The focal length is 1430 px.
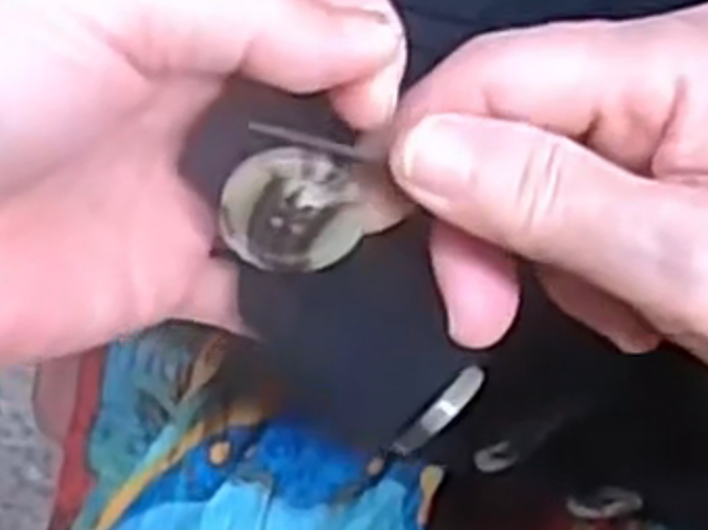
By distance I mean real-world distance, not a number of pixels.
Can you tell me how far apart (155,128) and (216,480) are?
29.5 cm

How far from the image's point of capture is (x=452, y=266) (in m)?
0.270

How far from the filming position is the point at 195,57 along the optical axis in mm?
233

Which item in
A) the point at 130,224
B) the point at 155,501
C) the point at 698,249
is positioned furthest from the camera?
the point at 155,501

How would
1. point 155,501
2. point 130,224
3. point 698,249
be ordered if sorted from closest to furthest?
point 698,249
point 130,224
point 155,501

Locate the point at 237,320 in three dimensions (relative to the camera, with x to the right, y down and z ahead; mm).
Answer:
(-23, 11, 286)

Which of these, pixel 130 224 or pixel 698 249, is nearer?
pixel 698 249

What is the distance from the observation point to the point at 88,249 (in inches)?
10.00

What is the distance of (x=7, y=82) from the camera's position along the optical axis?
0.212 m

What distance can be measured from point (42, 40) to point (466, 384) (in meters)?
0.149

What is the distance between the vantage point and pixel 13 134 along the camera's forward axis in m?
0.216

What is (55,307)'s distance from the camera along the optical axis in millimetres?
246

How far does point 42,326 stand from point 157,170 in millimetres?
39

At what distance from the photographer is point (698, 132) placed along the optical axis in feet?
0.776

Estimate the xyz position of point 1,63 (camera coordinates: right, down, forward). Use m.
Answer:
(-0.053, -0.030, 0.213)

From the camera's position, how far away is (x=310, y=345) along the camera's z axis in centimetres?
28.7

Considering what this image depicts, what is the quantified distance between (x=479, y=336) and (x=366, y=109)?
0.169ft

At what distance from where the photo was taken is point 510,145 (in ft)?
0.793

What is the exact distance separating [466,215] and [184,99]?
0.186 ft

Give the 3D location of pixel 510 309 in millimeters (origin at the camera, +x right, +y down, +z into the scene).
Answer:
(29, 8, 271)

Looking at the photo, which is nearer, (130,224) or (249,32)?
(249,32)

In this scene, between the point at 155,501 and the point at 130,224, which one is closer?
the point at 130,224

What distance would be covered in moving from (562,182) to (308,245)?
0.052 m
